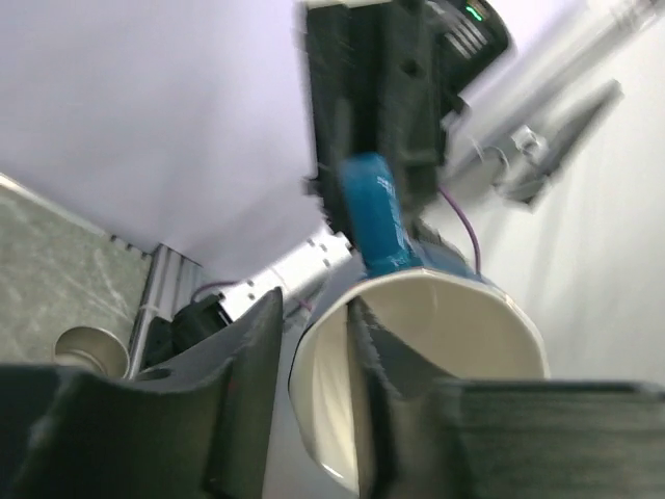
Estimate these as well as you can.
[request] Pixel (382,121) is how far from the camera?
[reply] 18.8 cm
[request] Give me the range from the camera to pixel (135,222).
[reply] 73.4 cm
[request] Checking: how far is pixel (379,262) from my camera right now?
[reply] 13.6 cm
[request] From the camera, how far is pixel (615,222)?
[reply] 97.6 cm
[request] Which would the camera see as farther away: pixel (594,46) or pixel (63,56)?
[reply] Pixel (594,46)
